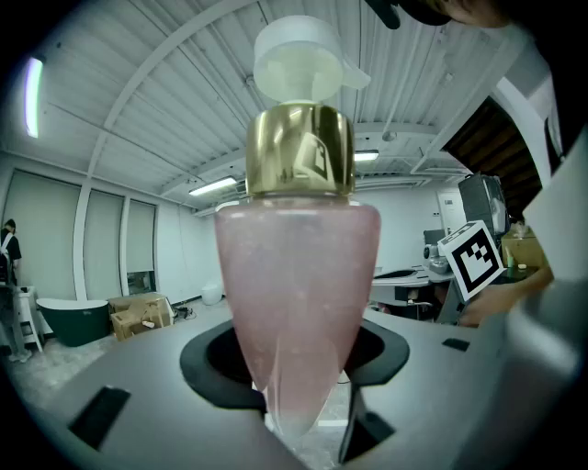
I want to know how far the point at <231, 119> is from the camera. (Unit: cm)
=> About 138.9 cm.
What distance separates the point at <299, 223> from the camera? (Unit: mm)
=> About 80 mm.
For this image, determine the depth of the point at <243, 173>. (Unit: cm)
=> About 274.5 cm.
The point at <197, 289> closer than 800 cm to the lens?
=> Yes.
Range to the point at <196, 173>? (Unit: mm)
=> About 2191 mm.
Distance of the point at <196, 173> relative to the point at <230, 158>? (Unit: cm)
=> About 83.3 cm.
